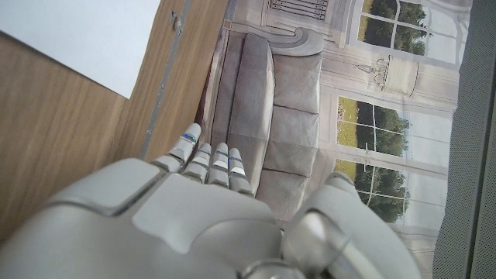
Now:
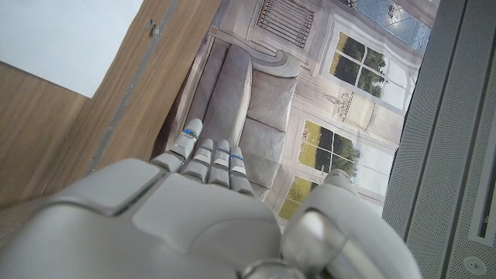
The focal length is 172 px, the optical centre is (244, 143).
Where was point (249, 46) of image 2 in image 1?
[265, 31]
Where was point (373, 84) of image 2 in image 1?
[413, 41]
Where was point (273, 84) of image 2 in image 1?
[296, 66]
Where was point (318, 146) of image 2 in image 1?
[357, 123]
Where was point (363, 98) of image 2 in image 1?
[403, 60]
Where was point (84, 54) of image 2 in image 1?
[118, 49]
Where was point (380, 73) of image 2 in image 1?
[420, 26]
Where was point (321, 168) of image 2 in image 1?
[364, 146]
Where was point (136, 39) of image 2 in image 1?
[161, 34]
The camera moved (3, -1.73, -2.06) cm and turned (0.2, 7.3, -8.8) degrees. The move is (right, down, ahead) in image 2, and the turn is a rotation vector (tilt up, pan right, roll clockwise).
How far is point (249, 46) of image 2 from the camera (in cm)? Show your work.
Match in image 1: (265, 31)
Lens distortion: small, but non-square pixels can throw off triangulation
Depth by eye ~ 58.0 cm
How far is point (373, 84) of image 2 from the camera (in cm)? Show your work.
Match in image 1: (413, 41)
Lens distortion: small, but non-square pixels can throw off triangulation
Depth by eye ~ 68.3 cm
